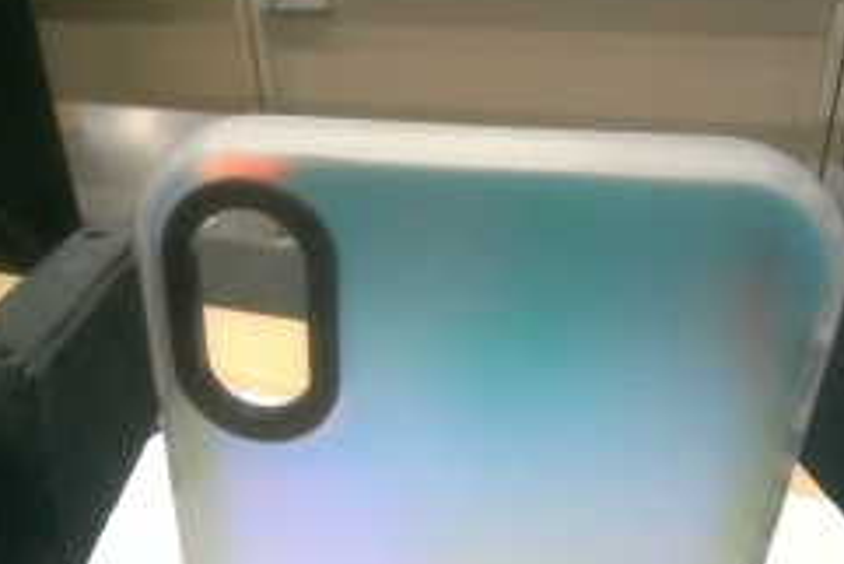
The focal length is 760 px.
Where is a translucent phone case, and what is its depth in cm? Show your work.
Position in the image: (485, 376)
Opposite edges: (155, 367), (821, 367)
Apparent size = 821 - 155 = 666 px
True size: about 6.8 cm
Distance from the camera = focal length * true size / apparent size = 760 * 6.8 / 666 = 7.8 cm
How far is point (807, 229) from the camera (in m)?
0.069
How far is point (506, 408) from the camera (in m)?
0.079
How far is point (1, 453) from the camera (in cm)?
7.0
